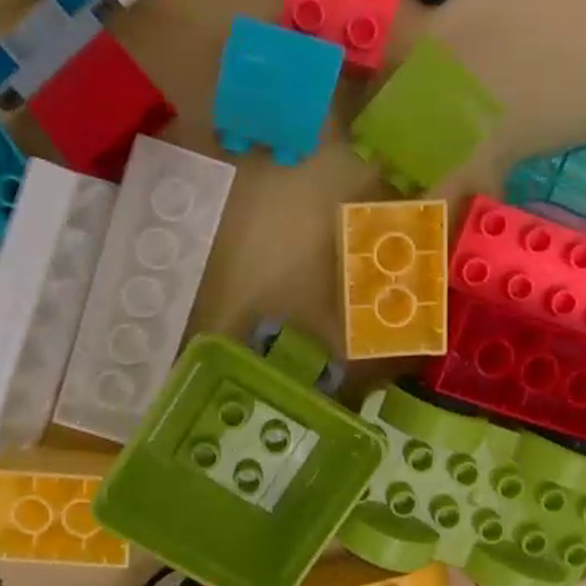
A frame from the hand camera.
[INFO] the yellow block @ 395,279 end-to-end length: 4.8 cm
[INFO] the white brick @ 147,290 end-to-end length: 9.8 cm
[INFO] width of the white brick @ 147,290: 3.3 cm
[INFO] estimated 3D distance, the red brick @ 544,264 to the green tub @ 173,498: 13.9 cm
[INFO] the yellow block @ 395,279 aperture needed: 3.3 cm
